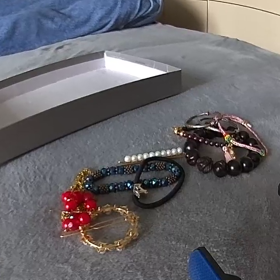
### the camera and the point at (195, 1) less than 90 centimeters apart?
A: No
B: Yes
A: No

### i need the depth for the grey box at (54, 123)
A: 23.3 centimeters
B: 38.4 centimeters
A: 23.3 centimeters

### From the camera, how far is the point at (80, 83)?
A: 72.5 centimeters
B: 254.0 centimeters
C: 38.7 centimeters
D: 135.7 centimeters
C: 38.7 centimeters

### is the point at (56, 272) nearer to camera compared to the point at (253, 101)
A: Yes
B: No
A: Yes

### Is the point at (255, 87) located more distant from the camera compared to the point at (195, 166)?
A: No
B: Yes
B: Yes

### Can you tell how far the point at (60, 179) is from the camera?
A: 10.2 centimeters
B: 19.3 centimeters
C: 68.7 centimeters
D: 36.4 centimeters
B: 19.3 centimeters

